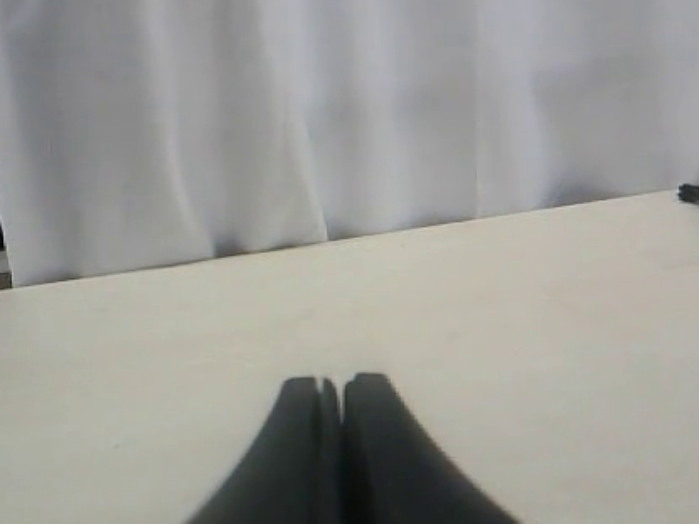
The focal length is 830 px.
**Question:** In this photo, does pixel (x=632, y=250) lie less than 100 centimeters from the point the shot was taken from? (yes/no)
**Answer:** Yes

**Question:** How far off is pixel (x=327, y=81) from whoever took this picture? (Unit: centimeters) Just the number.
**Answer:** 64.4

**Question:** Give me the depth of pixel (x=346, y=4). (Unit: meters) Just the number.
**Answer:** 0.620

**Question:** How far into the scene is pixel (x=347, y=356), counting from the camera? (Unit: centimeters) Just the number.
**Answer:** 53.6

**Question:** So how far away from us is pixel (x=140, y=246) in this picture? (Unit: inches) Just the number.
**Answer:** 26.5

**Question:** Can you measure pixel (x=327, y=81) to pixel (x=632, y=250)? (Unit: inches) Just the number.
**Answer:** 10.4

